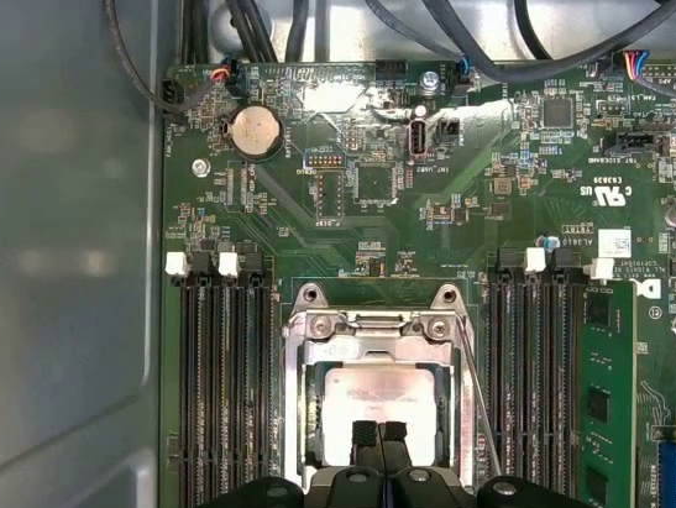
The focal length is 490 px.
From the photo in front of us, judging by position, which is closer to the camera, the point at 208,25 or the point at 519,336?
the point at 519,336

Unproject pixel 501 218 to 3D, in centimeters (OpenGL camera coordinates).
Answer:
(6.6, 1.4, -19.5)

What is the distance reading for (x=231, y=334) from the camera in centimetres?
20.0

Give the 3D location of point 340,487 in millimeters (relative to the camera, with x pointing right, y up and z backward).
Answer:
(1, -51, -107)

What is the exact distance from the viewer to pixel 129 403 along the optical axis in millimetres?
185

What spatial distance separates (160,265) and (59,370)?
67mm

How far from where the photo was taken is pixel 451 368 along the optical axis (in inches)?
7.51

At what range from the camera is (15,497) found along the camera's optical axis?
12.8 cm

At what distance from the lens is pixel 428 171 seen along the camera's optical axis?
0.198 metres

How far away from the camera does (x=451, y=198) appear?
7.77 inches

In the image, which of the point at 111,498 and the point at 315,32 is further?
the point at 315,32

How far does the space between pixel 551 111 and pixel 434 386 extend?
120 millimetres

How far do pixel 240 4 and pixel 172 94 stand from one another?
2.09 inches

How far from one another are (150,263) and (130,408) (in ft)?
0.183

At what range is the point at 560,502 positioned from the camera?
10.0 cm

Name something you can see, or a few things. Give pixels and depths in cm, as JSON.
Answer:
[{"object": "thin silver-grey metal cpu cover", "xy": [295, 396], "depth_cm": 19.9}, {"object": "small flat square cpu", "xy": [376, 389], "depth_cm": 18.9}, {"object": "green circuit motherboard", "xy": [368, 223], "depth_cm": 20.0}]

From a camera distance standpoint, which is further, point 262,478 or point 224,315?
point 224,315

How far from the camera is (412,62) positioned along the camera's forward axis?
20.0 centimetres
